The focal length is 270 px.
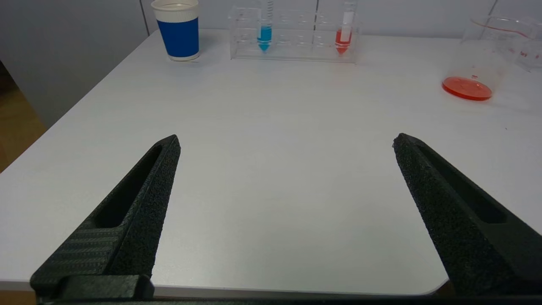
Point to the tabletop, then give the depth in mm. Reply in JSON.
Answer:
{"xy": [271, 169], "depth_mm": 301}

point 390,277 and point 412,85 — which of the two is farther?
point 412,85

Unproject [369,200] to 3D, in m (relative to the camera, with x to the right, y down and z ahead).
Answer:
(0.102, 0.050, 0.273)

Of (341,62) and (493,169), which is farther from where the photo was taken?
(341,62)

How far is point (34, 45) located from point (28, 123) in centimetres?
109.6

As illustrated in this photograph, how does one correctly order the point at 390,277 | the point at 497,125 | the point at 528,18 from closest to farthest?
1. the point at 390,277
2. the point at 497,125
3. the point at 528,18

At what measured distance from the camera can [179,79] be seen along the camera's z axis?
452 mm

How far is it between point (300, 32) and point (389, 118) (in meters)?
0.287

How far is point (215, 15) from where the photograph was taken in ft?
2.095

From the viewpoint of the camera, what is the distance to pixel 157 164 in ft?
0.318

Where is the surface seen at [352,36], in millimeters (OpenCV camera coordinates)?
(157, -214, 508)

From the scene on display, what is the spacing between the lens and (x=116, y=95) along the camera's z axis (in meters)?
0.412

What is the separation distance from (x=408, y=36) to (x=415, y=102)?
331mm

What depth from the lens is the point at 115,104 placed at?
0.394m

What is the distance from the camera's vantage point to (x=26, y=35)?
712mm

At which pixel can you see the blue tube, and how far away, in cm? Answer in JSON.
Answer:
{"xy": [264, 31], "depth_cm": 51.6}

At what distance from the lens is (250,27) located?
0.539m

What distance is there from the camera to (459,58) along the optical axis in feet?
1.425

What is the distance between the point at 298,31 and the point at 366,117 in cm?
27.8
